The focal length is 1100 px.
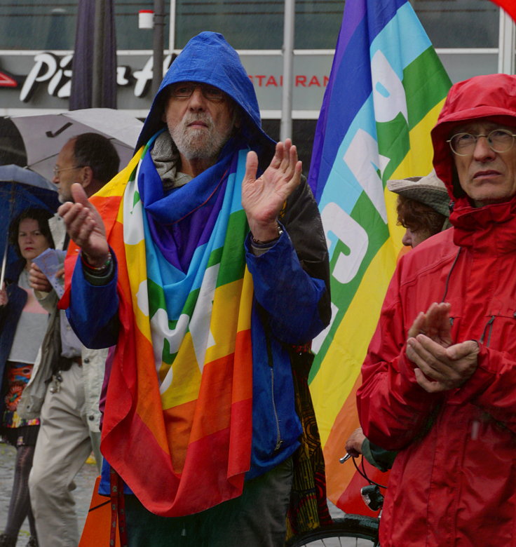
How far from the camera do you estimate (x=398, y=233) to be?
5.16 metres

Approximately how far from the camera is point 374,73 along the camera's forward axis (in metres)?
5.52

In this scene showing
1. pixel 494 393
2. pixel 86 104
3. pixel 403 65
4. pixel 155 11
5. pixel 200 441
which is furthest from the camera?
pixel 155 11

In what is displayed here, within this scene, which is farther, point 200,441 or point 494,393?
point 200,441

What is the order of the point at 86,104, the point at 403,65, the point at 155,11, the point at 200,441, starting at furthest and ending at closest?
the point at 155,11 > the point at 86,104 > the point at 403,65 > the point at 200,441

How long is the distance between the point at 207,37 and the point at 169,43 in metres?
12.0

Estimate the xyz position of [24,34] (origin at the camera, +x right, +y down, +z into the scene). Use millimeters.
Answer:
(-3337, -3407, 15641)

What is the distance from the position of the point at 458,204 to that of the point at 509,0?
116 centimetres

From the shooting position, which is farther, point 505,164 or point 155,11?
point 155,11

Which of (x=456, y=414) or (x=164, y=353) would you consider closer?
(x=456, y=414)

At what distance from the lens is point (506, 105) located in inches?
111

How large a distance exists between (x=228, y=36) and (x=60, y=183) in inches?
391

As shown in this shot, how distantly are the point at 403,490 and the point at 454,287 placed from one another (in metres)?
0.53

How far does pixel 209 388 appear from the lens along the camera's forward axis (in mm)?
3227

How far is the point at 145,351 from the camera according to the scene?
10.6ft

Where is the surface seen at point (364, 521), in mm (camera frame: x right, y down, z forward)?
(434, 1005, 4445)

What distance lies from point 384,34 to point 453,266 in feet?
9.91

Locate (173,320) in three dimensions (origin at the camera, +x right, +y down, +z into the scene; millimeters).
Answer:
(-257, 144, 3328)

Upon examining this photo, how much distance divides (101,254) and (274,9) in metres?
12.5

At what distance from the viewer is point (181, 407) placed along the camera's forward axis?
326 centimetres

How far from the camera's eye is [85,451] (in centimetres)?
532

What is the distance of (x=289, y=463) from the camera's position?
11.0ft

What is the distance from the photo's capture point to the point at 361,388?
9.52 feet
